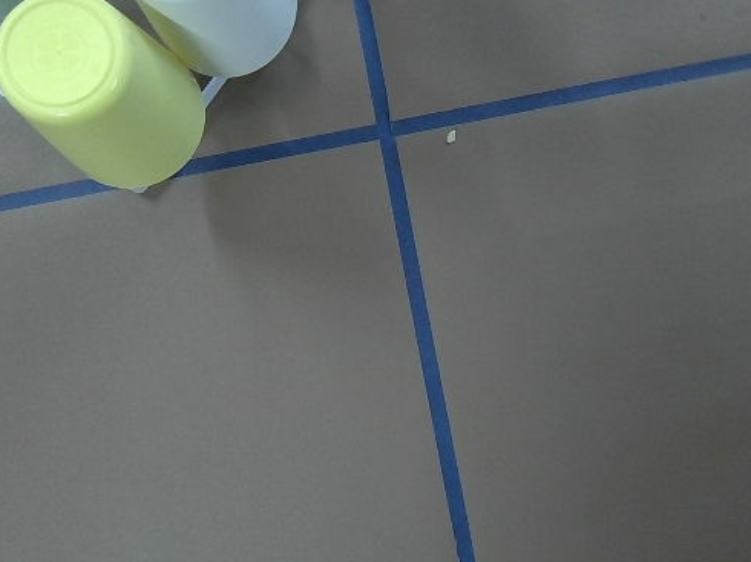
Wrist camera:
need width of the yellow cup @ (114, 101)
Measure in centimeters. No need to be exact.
It measures about 6 centimeters.
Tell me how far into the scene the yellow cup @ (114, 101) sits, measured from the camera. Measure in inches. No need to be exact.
Approximately 11 inches.
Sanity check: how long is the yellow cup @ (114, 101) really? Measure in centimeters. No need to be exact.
About 10 centimeters, I think.
